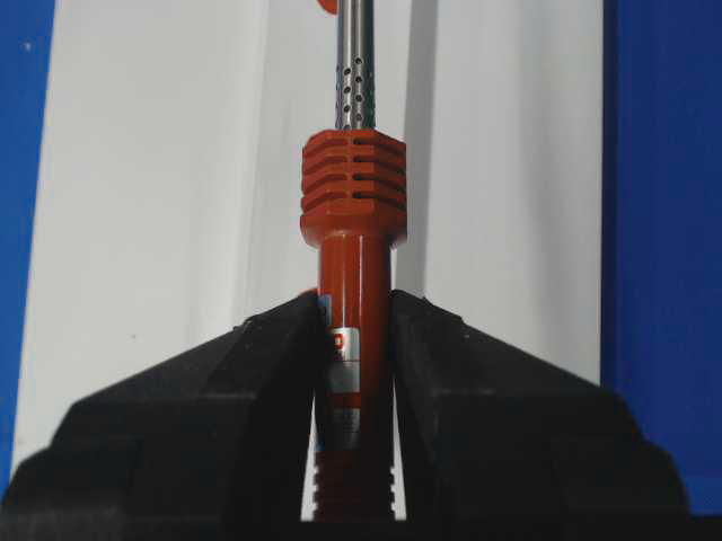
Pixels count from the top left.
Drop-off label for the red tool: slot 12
Can you tell how far the point at (324, 154) is from the camera? Answer: Its depth is about 15.7cm.
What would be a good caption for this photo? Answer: A red-orange tool with a perforated metal shaft sits between two black gripper fingers.
Let me know the depth of the point at (560, 500). Answer: 7.0cm from the camera.
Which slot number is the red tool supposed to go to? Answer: The red tool is supposed to go to slot 12.
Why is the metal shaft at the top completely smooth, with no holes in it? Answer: It isn't completely smooth, as the metal shaft has rows of small holes near the collar.
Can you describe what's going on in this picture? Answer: A pair of dark gripper fingers closes in on a reddish-orange tool handle from both sides. A metal shaft with small holes extends from the ridged collar of the handle toward the top of the view. Behind it is a whitish surface with blue areas along the left and right.
Less than 20cm from the camera: is that where the handle seen at (354, 248) is? Answer: yes
Work out how far the point at (701, 32) is from the camera's viewpoint. Answer: Roughly 32.9cm from the viewpoint.
